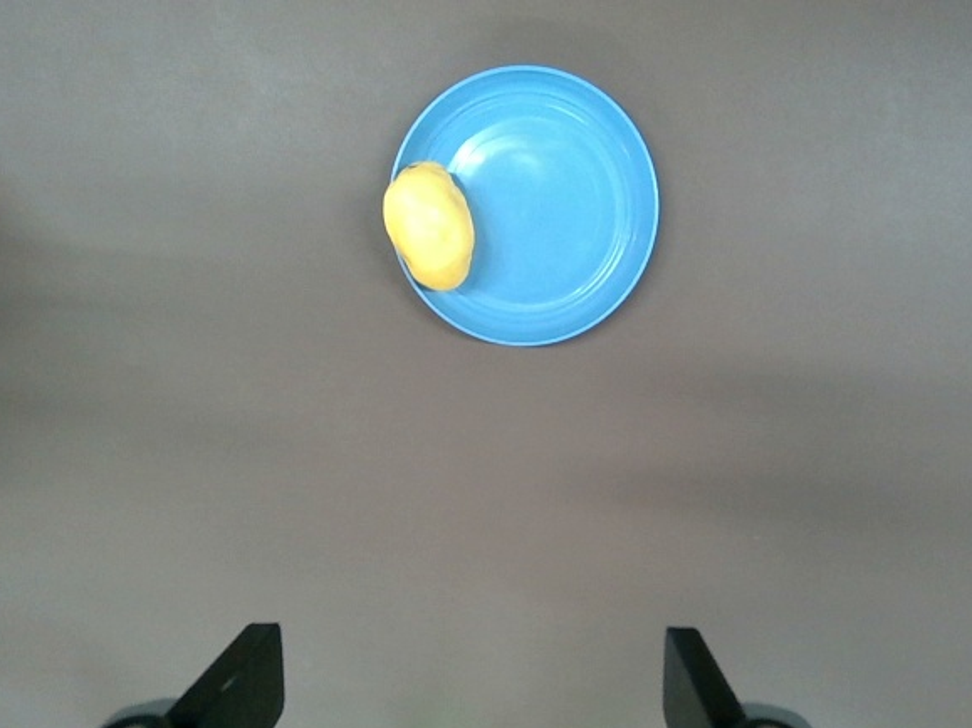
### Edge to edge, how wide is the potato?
The potato has a width of 0.059 m.

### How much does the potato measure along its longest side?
Measured along its longest side, the potato is about 0.086 m.

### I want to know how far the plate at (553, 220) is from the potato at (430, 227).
From the plate to the potato it is 0.106 m.

